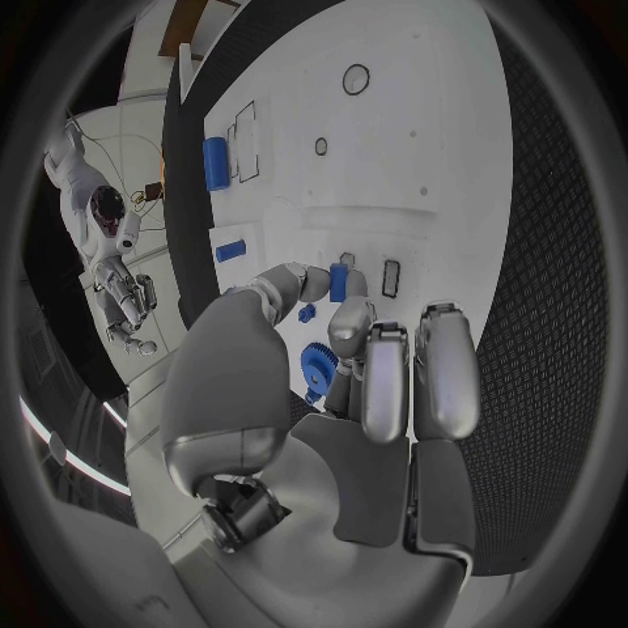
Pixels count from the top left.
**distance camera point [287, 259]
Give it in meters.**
Close to 0.180 m.

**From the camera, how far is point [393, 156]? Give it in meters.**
0.088 m or so.

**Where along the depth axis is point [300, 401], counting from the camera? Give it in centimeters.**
It's roughly 25.5 cm from the lens.

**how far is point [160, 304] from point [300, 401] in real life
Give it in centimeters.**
Best guess: 162.6 cm.

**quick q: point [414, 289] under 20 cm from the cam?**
Yes

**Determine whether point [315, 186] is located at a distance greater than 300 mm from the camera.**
No

